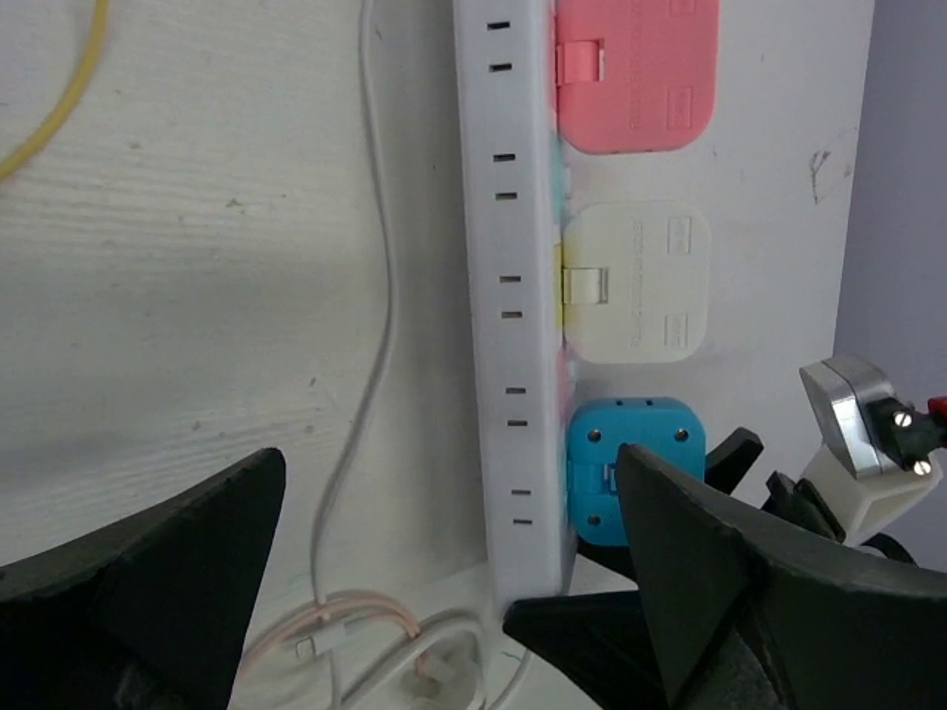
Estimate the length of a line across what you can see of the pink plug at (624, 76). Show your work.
Actual size ≈ 5.6 cm
Edge pixels: (557, 76), (716, 76)
Size in the image = 716 - 557 = 159 px
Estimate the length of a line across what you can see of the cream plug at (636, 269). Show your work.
Actual size ≈ 6.2 cm
Edge pixels: (636, 201), (636, 363)
Size in the image = 363 - 201 = 162 px
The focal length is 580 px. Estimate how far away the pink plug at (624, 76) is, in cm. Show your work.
Depth = focal length · actual size / size in the image = 580 · 5.6 / 159 = 20.4 cm
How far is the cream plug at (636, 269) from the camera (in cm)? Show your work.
Depth = focal length · actual size / size in the image = 580 · 6.2 / 162 = 22.2 cm
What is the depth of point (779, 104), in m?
0.436
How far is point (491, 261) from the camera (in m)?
0.206
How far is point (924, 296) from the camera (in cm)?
57.0
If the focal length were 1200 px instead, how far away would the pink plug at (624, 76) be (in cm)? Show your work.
Depth = focal length · actual size / size in the image = 1200 · 5.6 / 159 = 42.3 cm
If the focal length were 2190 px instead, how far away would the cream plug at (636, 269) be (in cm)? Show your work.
Depth = focal length · actual size / size in the image = 2190 · 6.2 / 162 = 83.8 cm
